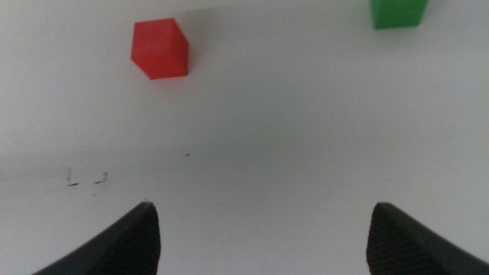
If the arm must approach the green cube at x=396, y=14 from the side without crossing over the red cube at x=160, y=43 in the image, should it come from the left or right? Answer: right
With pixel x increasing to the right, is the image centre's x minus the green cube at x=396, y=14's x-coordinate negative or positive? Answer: negative
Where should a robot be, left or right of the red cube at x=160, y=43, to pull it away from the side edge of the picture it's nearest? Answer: right
